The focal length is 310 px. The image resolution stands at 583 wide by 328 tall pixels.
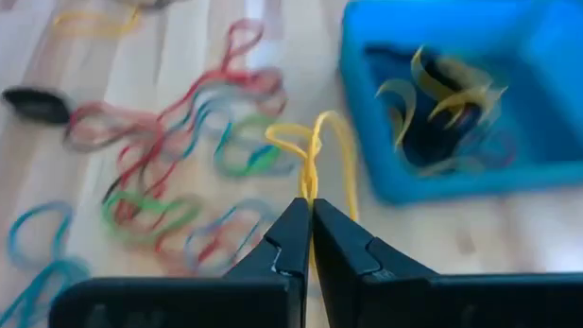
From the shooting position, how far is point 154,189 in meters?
0.24

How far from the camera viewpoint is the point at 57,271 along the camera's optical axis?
209 millimetres

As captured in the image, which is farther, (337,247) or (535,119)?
(535,119)

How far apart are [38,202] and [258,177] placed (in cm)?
17.0

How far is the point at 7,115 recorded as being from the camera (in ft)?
0.86

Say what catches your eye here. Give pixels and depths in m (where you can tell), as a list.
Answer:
- bin (384, 183): 0.233 m
- yellow band (313, 146)

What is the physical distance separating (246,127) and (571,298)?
0.26 m

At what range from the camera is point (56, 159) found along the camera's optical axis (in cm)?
24.9

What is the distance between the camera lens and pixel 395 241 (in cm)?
24.4

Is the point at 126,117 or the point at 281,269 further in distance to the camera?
the point at 126,117

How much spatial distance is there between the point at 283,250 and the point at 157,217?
0.20 m

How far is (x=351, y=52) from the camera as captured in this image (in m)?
0.26

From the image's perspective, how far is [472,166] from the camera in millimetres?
280

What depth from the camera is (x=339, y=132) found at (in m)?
0.29

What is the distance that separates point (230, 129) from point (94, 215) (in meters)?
0.13

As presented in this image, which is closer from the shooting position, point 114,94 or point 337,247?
point 337,247

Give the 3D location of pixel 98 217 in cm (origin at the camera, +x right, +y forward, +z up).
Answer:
(-14.6, 23.0, -4.1)

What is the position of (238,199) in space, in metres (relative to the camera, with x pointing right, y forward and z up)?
(-0.043, 0.248, -0.029)
